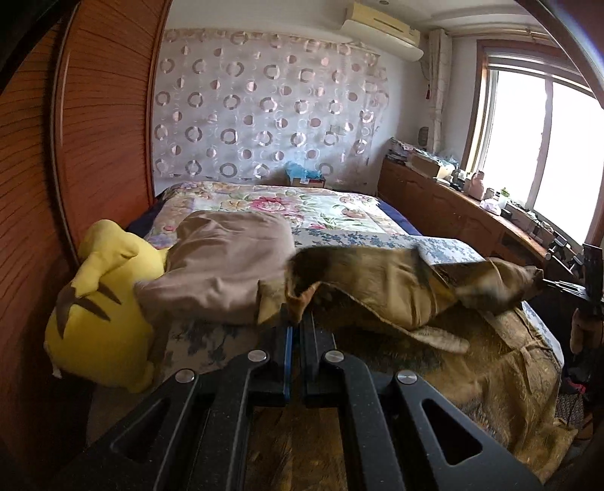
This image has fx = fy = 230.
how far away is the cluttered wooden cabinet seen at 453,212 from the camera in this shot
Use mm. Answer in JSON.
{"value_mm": 1421}
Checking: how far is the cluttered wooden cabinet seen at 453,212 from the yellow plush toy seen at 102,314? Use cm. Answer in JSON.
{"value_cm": 192.5}
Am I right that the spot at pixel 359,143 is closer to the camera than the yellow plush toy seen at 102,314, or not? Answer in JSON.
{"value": false}
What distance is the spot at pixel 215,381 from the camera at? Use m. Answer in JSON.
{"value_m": 0.067}
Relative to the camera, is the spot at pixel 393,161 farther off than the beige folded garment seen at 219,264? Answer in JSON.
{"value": true}
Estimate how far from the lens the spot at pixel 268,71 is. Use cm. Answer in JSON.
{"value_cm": 150.6}
